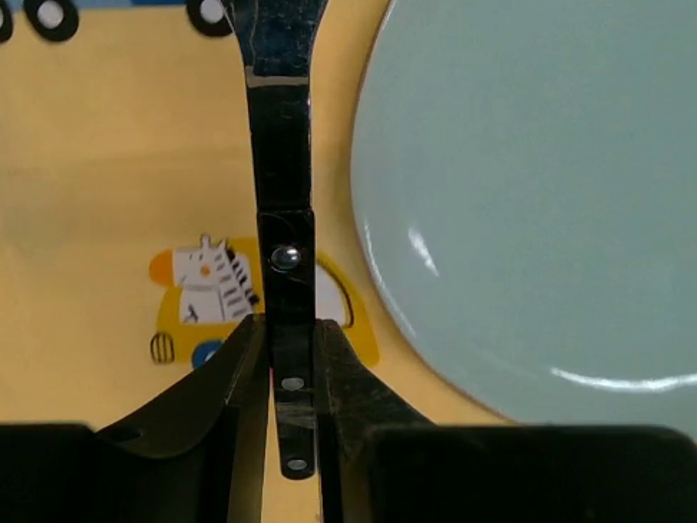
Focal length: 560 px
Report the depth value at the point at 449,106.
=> 18.8 cm
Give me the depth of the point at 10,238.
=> 21.1 cm
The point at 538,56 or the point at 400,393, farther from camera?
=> the point at 400,393
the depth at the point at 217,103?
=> 19.2 cm
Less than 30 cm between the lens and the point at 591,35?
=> yes
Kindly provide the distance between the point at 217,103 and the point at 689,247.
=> 16.8 cm
